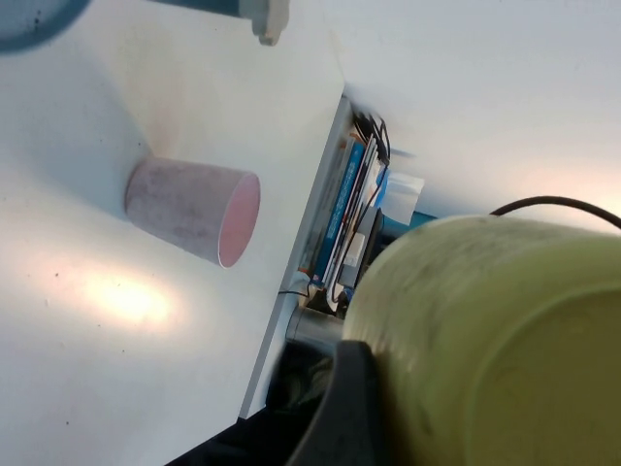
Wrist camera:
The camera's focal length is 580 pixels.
Now find how far the pink cup located at [193, 210] is from the stand peg located at [262, 15]. Give it in inches.
about 8.0 in
Could you tell me the width of the pink cup (inches)?
about 2.6 in
Distance of the stand peg from the lens (inches)?
about 9.8 in
Tell me how far into the scene the pink cup sits, measured from the camera. Give it in inches.
about 16.8 in
